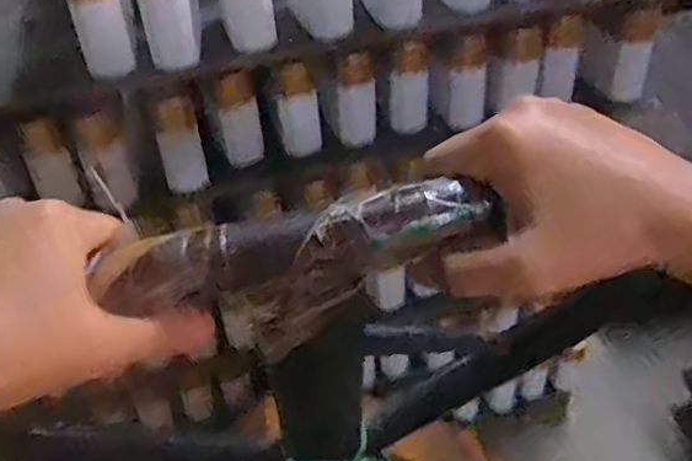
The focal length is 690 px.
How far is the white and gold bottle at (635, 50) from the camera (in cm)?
89.1
